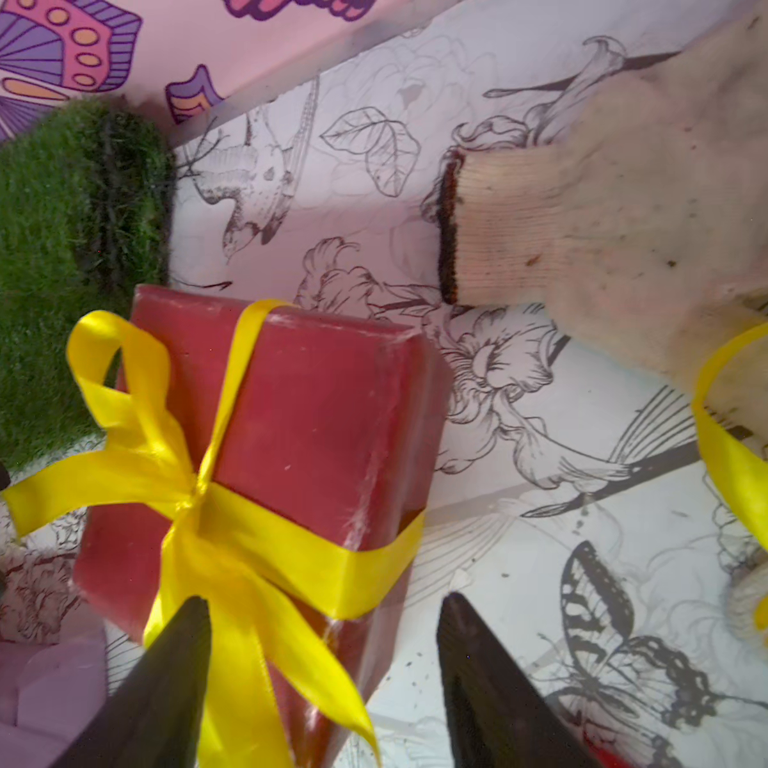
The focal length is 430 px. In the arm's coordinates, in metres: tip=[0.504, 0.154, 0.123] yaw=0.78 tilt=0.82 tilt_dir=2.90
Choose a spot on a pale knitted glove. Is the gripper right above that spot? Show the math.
Pale knitted glove: pixel (650, 219)
Spot straight below the gripper: (446, 549)
Gap right in the image ~ 0.084 m
Gap up in the image ~ 0.116 m
Image right, in the arm's axes = (cos(yaw), sin(yaw)) = (cos(0.78), sin(0.78)) = (0.711, 0.703)
Image up, in the arm's axes = (-sin(yaw), cos(yaw)) = (-0.703, 0.711)
Move = gap right * image right + gap up * image up = 0.084 * (0.711, 0.703) + 0.116 * (-0.703, 0.711) = (-0.022, 0.142) m
New position = tip + move = (0.504, 0.154) + (-0.022, 0.142) = (0.482, 0.296) m
Length of the move = sqrt((-0.022)**2 + 0.142**2) = 0.144 m
Lined up (within 0.02 m)? 0.144 >= 0.02, so no
